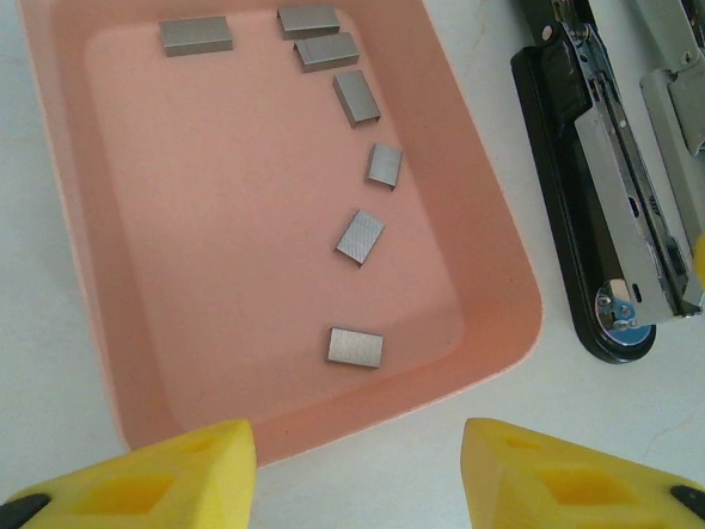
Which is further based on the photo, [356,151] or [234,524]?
[356,151]

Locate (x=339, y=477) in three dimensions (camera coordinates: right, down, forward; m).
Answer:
(-0.004, 0.075, 0.165)

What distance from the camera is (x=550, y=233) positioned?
0.696ft

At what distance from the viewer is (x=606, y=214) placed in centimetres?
19.7

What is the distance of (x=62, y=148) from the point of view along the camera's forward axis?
0.439ft

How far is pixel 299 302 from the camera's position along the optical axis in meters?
0.176

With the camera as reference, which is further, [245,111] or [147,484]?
[245,111]

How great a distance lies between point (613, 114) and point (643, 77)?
0.071 metres

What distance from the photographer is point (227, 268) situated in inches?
6.84

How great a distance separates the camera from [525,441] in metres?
0.079

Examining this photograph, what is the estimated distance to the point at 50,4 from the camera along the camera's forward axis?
15.5 cm

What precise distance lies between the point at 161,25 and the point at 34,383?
0.468 feet

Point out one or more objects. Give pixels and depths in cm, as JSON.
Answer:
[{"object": "metal channel", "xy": [613, 197], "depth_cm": 19.5}, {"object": "salmon-pink box", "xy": [232, 221], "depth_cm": 17.9}, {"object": "silvery-white bar", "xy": [354, 348], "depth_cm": 17.1}]

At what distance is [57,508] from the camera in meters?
0.061

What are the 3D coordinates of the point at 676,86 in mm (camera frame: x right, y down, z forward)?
(163, -89, 235)

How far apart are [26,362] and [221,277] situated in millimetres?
68

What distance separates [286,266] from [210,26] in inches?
4.13
